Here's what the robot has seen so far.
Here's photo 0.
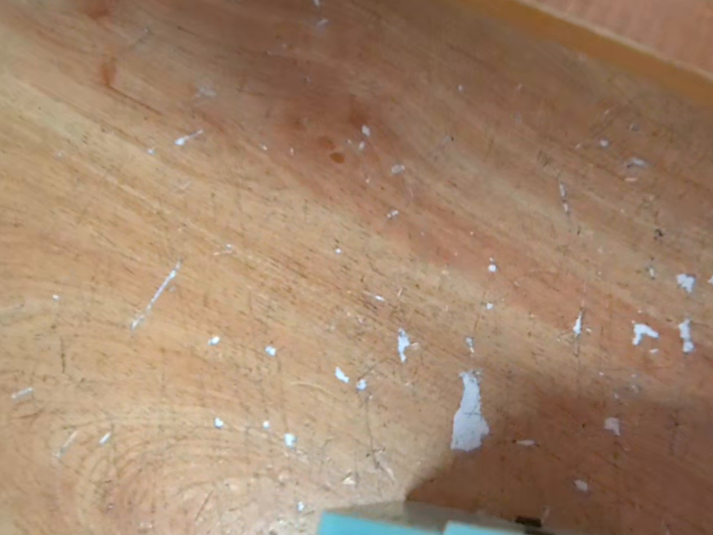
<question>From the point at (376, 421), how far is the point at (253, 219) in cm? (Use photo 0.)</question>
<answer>~6.4 centimeters</answer>
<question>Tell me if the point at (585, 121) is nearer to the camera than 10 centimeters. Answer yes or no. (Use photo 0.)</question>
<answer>no</answer>
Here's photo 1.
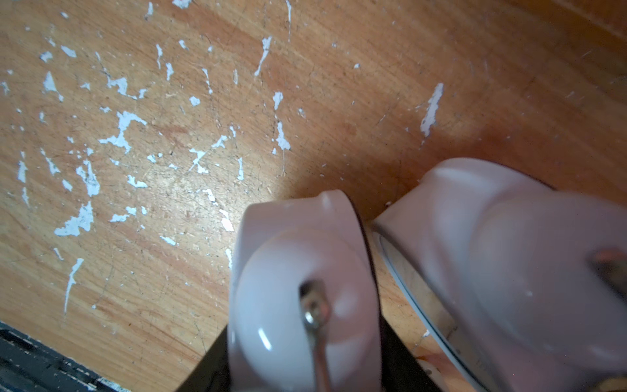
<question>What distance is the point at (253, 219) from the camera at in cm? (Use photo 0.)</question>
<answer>~17.0 centimeters</answer>
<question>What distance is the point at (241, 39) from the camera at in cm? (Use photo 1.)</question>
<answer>~12.8 centimeters</answer>
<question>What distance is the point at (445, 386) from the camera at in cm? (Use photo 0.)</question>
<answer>~14.2 centimeters</answer>
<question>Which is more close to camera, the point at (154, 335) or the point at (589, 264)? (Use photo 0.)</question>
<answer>the point at (589, 264)</answer>
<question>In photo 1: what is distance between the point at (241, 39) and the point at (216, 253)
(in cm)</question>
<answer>~13.0 centimeters</answer>
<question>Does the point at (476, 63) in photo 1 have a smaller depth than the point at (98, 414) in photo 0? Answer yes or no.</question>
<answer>yes</answer>
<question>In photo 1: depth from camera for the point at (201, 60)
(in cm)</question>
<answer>~13.1 centimeters</answer>
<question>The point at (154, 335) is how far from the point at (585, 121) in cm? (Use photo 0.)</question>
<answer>~13.3 centimeters</answer>
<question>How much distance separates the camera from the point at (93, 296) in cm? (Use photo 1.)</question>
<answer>~17.0 centimeters</answer>
